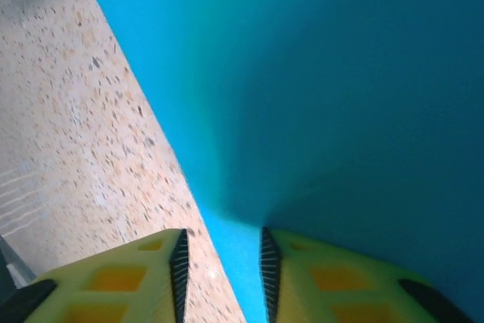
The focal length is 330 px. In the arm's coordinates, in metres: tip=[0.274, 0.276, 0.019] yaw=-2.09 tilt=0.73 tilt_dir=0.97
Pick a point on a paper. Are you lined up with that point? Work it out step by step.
Paper: pixel (330, 42)
Going straight down, the gripper lands at: (245, 229)
Offset right in the picture ≈ 0.020 m
Offset up in the picture ≈ 0.058 m
Picture right, in the arm's axes = (cos(yaw), sin(yaw)) = (cos(-2.09), sin(-2.09)) = (-0.496, -0.868)
Picture up, in the arm's axes = (-sin(yaw), cos(yaw)) = (0.868, -0.496)
Move = offset right × picture right + offset up × picture up = 0.020 × (-0.496, -0.868) + 0.058 × (0.868, -0.496) = (0.040, -0.046) m
New position = tip + move = (0.274, 0.276) + (0.040, -0.046) = (0.314, 0.230) m
Length of the move = √(0.040² + (-0.046)²) = 0.061 m
Lined up (within 0.02 m)? 0.061 ≥ 0.02, so no
